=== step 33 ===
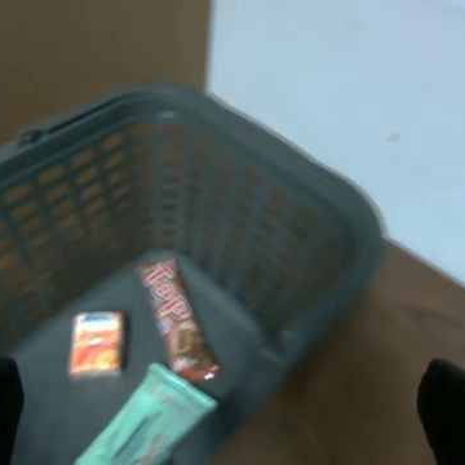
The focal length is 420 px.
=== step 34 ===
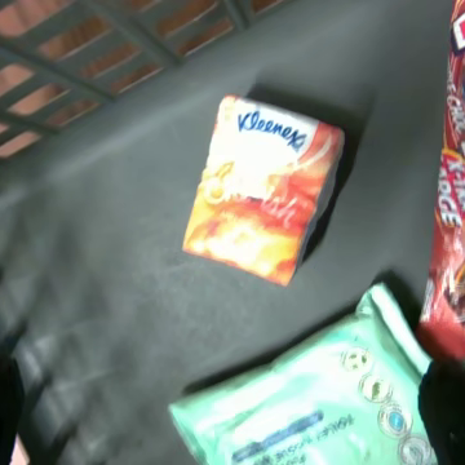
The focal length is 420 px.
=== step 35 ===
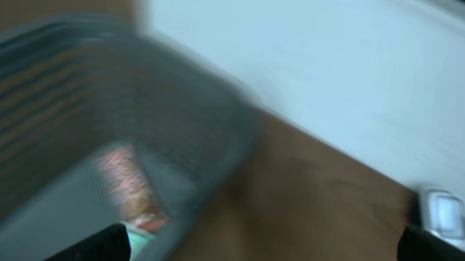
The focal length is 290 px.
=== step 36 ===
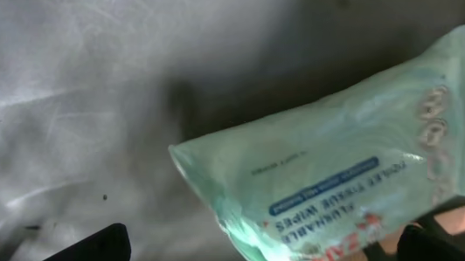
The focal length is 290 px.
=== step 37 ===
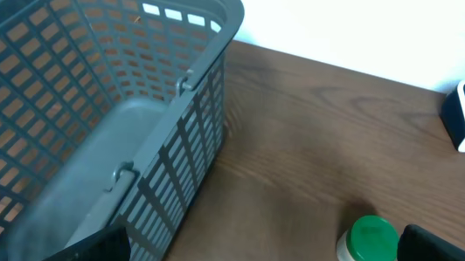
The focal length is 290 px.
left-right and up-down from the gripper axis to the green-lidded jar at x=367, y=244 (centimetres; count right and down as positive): (13.9, 21.5)
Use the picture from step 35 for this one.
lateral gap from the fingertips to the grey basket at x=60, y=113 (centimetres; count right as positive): -29.2
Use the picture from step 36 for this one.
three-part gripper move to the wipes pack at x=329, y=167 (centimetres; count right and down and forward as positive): (2.7, -1.5, 2.2)
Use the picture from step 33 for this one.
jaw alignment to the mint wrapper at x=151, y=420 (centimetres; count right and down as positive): (-6.8, 29.2)
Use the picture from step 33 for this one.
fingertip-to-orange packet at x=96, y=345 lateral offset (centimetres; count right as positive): -13.9
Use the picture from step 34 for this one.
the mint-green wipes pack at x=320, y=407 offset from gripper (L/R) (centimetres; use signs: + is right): 4.6
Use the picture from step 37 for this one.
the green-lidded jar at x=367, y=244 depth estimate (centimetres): 37.2
